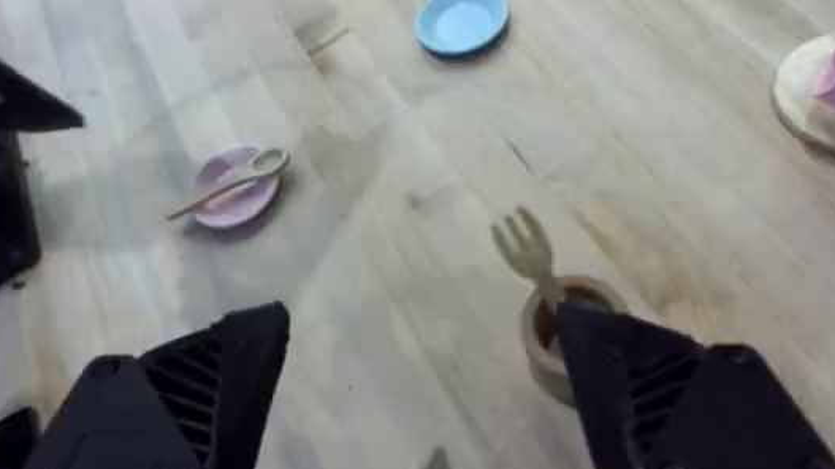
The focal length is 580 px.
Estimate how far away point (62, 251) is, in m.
0.498
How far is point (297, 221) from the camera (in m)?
0.450
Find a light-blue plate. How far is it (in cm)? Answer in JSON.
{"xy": [460, 22], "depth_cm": 48.7}
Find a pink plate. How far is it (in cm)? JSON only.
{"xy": [238, 206], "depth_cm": 46.3}
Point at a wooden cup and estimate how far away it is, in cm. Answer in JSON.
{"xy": [590, 292], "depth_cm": 31.1}
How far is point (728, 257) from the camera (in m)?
0.358
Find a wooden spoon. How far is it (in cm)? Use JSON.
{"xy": [270, 162], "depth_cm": 46.2}
